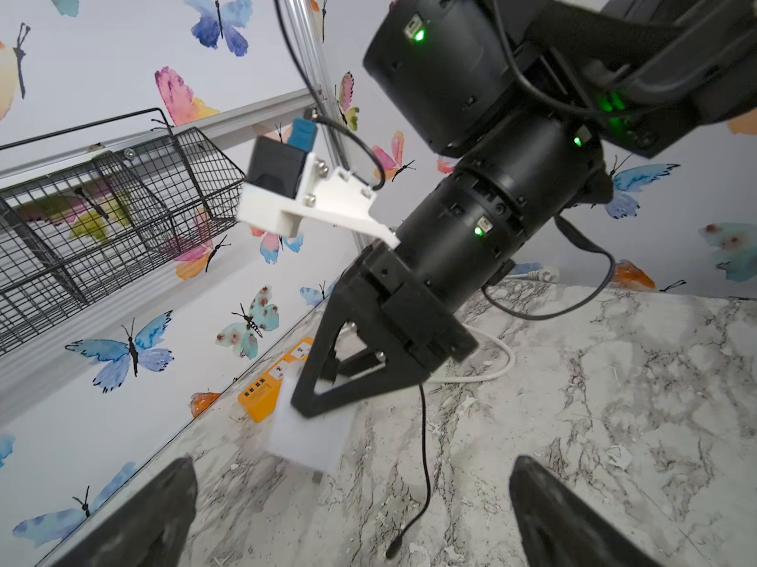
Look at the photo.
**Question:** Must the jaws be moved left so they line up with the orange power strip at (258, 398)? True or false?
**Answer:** true

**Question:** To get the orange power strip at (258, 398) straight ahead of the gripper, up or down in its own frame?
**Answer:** It's down in the gripper's frame.

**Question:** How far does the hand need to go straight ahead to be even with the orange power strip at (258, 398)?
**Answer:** Estimated 30.8 cm.

